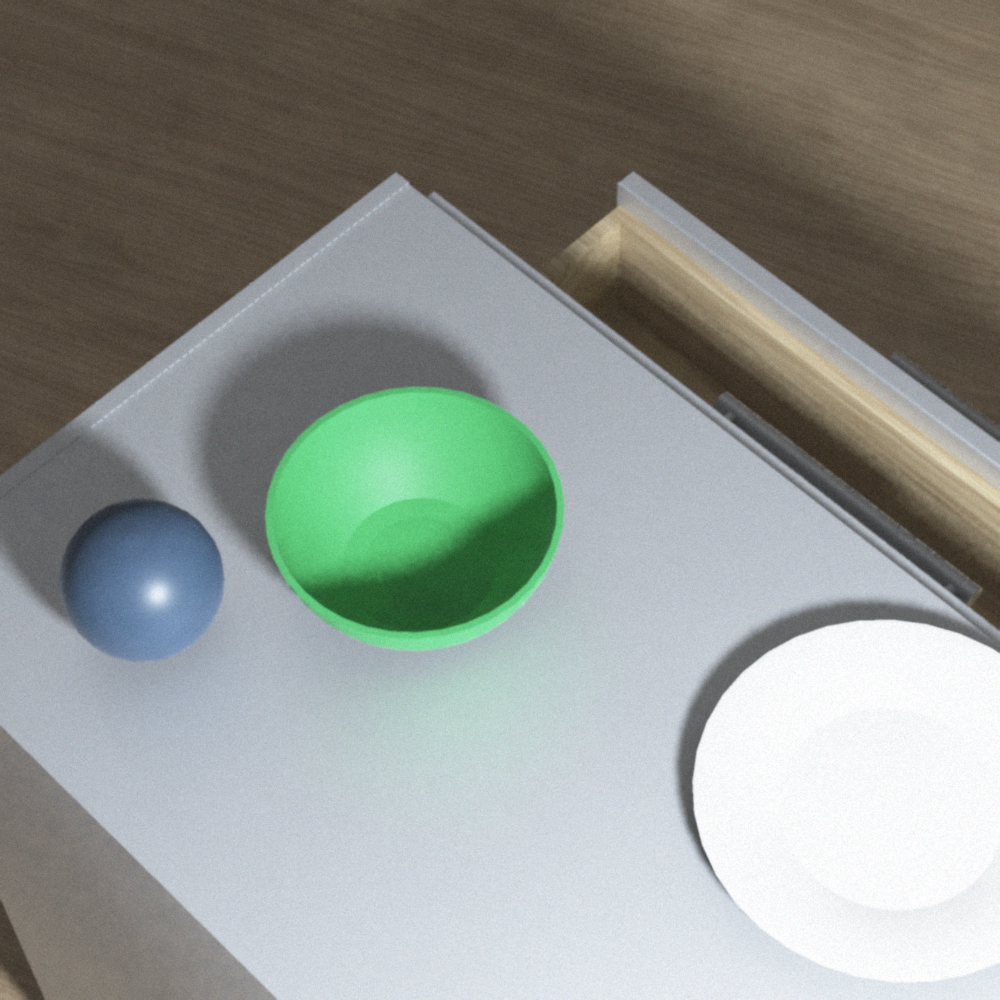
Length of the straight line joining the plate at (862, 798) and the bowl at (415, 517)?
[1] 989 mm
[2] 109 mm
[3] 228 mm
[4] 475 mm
3
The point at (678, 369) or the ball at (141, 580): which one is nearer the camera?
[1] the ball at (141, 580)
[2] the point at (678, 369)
1
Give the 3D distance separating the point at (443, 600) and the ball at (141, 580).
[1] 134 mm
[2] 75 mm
1
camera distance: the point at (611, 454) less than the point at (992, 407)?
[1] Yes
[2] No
1
